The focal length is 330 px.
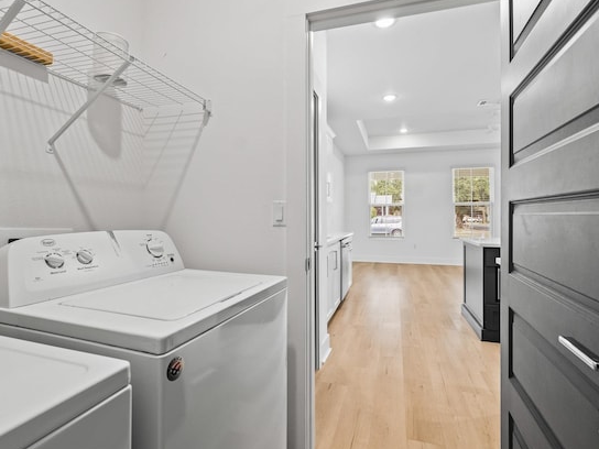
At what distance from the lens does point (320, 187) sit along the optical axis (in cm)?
237

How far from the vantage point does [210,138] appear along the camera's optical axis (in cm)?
155

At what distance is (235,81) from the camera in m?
1.50

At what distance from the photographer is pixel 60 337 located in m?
0.80

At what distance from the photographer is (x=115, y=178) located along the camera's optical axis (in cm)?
154

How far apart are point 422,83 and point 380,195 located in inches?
159

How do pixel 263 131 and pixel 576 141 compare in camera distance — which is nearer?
pixel 576 141

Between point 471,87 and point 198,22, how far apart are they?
348cm

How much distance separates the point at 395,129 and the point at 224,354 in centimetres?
618

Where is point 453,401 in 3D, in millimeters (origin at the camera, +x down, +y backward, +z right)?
(1083, -2011, 943)

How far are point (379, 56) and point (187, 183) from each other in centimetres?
240

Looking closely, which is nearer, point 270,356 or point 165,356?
point 165,356

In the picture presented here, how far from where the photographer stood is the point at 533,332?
0.93 m

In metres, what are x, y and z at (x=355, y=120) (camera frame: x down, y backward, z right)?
(-1.61, -5.10, 0.87)

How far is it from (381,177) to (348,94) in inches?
151

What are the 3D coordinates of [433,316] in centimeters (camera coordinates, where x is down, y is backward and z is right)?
(103, -366, 150)

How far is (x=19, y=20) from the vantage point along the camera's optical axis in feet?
3.64

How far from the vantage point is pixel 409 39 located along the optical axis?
274 centimetres

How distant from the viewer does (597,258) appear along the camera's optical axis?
62 centimetres

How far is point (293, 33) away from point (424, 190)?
6534 millimetres

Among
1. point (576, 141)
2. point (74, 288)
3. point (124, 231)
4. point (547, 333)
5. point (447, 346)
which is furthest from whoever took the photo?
point (447, 346)

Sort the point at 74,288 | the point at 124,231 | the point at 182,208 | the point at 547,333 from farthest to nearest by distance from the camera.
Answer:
the point at 182,208
the point at 124,231
the point at 74,288
the point at 547,333
